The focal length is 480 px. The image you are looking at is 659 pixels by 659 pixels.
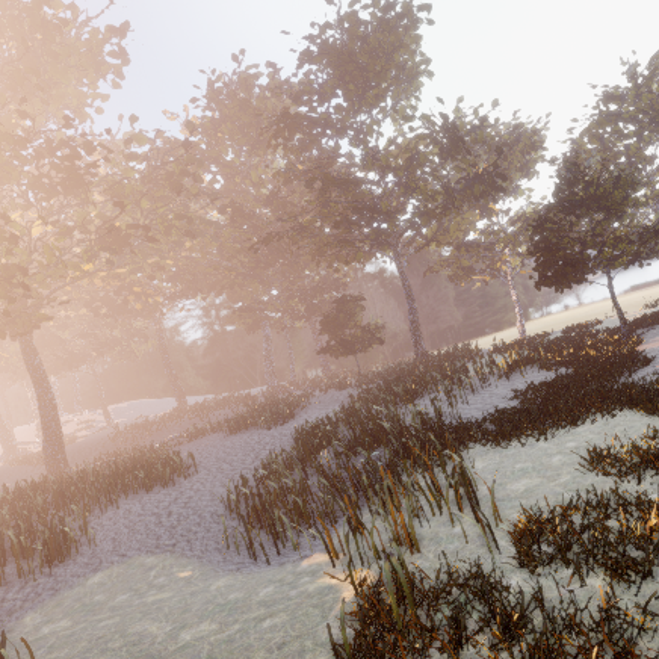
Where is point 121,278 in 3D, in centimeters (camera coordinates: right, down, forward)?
(-1904, -468, 4671)

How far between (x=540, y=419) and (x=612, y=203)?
12.4m

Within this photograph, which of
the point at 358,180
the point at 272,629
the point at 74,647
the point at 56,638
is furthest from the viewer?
the point at 358,180

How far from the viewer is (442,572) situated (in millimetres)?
7847

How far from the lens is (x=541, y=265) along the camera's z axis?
2496cm

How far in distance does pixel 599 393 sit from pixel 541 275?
40.2ft

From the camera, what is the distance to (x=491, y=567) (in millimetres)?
7463

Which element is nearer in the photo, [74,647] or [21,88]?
[74,647]

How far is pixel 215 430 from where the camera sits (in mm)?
41948

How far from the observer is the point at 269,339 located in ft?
188

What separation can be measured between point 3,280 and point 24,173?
23.6ft

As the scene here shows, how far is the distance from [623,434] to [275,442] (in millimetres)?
19095

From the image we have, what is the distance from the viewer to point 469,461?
13332mm

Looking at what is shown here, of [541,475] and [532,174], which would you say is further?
[532,174]

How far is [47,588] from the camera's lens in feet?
46.2

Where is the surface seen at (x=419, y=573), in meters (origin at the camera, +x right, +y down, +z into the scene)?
(1.55, 4.15, 8.05)

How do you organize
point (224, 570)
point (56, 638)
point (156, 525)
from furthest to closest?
point (156, 525), point (224, 570), point (56, 638)

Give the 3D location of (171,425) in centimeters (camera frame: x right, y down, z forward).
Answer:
(-1599, 990, 5108)

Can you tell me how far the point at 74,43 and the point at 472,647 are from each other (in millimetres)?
45630

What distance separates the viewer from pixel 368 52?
111 feet

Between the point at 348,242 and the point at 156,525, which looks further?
the point at 348,242

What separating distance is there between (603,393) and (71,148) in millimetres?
31635

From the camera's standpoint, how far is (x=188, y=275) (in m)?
53.2
